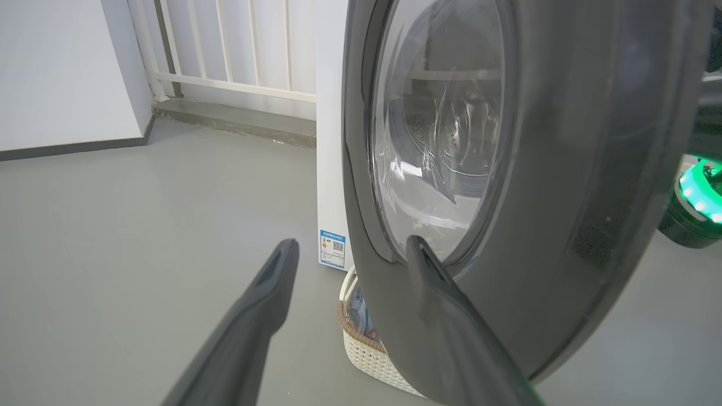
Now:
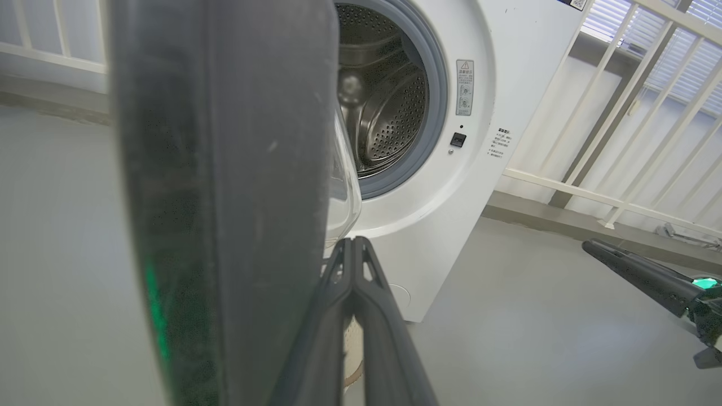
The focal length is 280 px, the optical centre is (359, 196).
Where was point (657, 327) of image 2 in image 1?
out of view
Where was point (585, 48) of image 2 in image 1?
out of view
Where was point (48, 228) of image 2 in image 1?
[228, 217]
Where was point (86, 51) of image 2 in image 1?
[241, 76]
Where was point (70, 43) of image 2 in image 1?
[230, 71]
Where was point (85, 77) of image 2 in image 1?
[240, 97]
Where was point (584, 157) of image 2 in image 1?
out of view
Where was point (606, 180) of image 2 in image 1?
out of view
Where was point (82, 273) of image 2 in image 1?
[254, 253]
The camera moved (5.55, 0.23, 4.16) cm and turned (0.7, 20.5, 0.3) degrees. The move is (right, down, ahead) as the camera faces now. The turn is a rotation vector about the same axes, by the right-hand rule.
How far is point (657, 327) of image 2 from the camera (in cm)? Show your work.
In image 1: out of view, so can't triangulate
Depth by eye ~ 88.2 cm
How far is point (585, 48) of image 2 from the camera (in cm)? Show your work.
In image 1: out of view, so can't triangulate
Depth by eye ~ 109.6 cm
